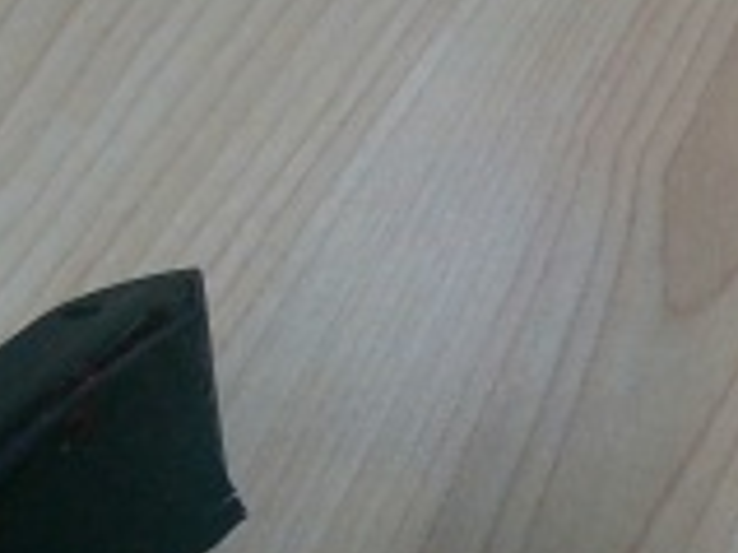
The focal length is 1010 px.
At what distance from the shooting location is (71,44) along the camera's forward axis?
7.08 inches

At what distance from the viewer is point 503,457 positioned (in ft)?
0.404

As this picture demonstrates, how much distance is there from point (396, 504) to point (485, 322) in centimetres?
2.7

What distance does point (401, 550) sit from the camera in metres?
0.120

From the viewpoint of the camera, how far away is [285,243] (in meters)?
0.148

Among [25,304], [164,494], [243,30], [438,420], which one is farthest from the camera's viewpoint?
[243,30]

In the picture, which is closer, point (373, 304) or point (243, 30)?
point (373, 304)

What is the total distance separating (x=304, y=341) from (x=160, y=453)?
0.055 meters

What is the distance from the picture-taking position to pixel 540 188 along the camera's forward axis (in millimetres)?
144

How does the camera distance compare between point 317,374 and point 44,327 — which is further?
point 317,374

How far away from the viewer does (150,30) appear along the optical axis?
0.178m

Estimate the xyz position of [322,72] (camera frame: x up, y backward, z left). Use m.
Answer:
(0.032, -0.165, 0.006)

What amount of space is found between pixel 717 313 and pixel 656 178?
2.4 centimetres

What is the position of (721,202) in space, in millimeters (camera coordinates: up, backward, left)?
(11, -136, -50)

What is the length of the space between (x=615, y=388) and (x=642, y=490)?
14 millimetres

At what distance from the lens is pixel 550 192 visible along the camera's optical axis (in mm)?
143

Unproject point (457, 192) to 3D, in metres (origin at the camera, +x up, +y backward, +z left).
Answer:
(0.012, -0.147, -0.013)

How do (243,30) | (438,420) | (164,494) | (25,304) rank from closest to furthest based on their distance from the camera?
(164,494), (438,420), (25,304), (243,30)

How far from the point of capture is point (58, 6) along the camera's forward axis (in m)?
0.186

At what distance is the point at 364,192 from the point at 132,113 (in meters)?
0.042

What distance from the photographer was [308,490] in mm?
127

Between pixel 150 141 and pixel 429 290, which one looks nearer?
pixel 429 290
